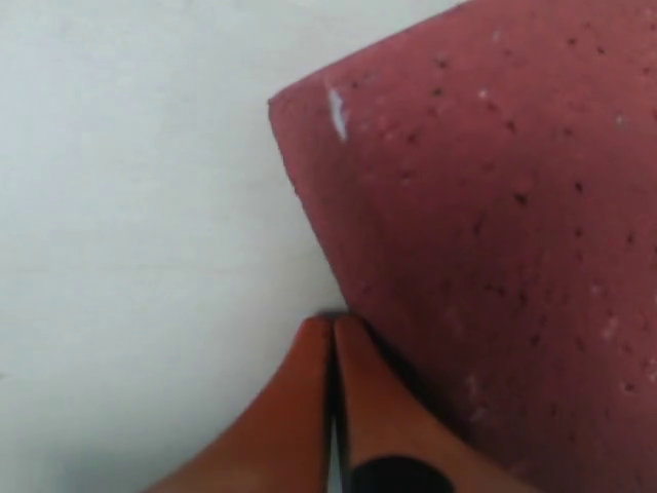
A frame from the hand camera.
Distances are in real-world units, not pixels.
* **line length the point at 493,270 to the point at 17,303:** 9.6 cm
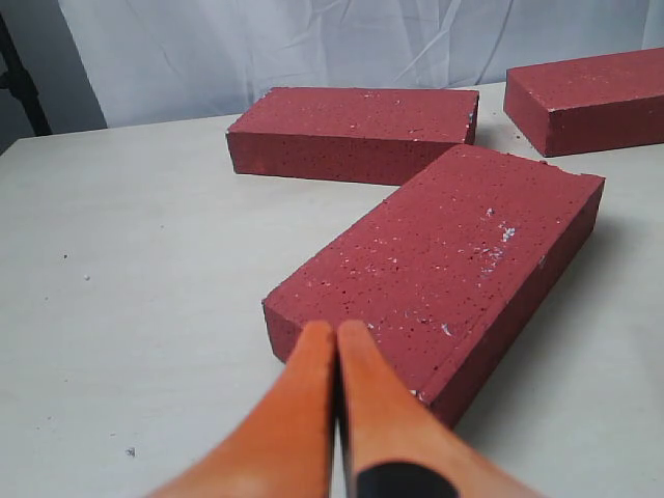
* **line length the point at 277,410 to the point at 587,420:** 25.5 cm
